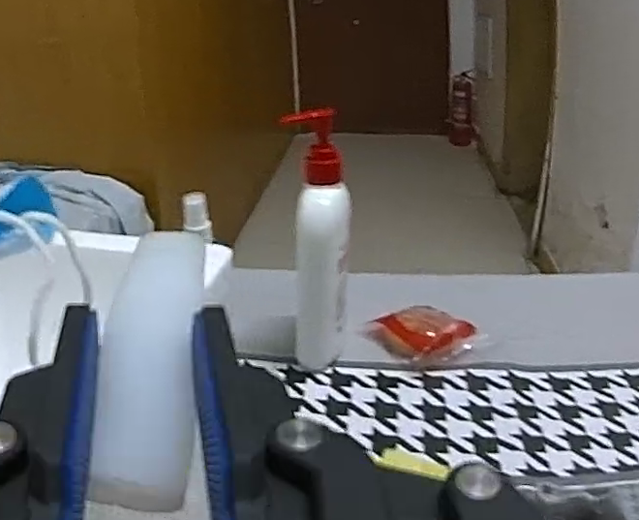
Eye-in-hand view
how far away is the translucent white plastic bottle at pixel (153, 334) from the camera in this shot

Estimated at 0.120 m.

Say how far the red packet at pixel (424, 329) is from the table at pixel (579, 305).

0.186 m

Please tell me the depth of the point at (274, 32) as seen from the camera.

Looks like 3.100 m.

